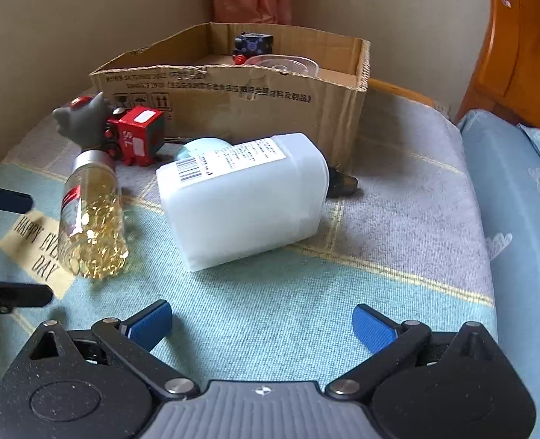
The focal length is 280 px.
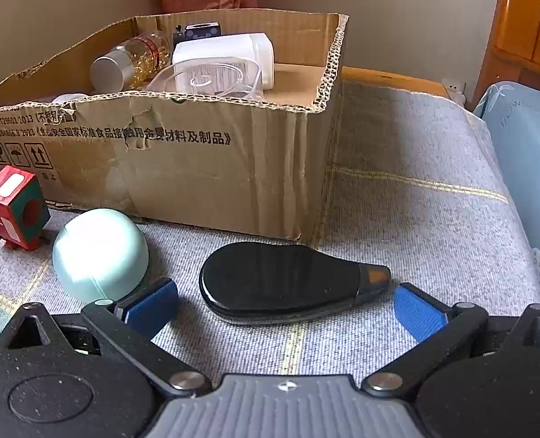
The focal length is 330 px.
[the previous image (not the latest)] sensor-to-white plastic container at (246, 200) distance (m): 0.131
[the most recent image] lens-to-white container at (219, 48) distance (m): 0.249
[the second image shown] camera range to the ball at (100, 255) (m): 0.142
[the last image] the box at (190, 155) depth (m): 0.140
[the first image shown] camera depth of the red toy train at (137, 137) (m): 0.196
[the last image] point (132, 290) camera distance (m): 0.147
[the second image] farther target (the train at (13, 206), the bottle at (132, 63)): bottle
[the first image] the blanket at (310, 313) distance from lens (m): 0.149
